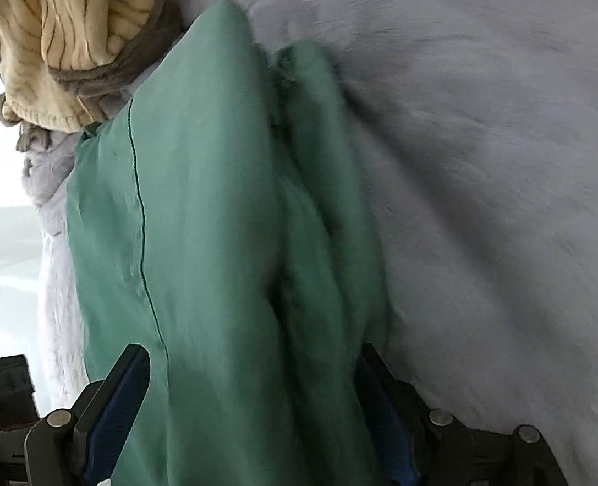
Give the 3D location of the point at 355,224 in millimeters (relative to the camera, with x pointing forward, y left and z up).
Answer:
(98, -16, 5)

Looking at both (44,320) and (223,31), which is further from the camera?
(44,320)

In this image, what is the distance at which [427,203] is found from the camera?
0.10 meters

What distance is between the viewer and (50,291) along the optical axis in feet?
2.04

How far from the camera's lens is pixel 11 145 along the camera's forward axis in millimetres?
1335

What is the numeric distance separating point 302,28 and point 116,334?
185 mm

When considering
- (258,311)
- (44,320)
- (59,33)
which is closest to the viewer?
(258,311)

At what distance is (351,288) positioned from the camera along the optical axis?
9.3 cm

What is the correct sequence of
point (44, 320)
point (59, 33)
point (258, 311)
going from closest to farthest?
point (258, 311) → point (59, 33) → point (44, 320)

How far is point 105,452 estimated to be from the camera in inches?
2.63

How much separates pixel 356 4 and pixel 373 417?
145 millimetres

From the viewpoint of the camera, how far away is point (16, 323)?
115.8cm

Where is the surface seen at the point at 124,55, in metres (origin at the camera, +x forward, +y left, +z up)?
(0.219, 0.134, 0.156)

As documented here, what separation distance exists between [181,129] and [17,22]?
0.30 meters

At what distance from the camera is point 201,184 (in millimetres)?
91

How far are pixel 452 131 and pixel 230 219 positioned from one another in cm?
6.9

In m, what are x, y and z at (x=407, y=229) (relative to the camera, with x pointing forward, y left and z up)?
(0.103, -0.034, 0.004)

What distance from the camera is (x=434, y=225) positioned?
0.318 ft

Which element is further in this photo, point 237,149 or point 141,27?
point 141,27

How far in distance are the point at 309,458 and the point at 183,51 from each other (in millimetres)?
139

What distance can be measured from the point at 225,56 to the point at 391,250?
0.258 ft

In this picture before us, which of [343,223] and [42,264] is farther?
[42,264]

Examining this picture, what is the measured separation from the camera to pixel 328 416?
0.269ft
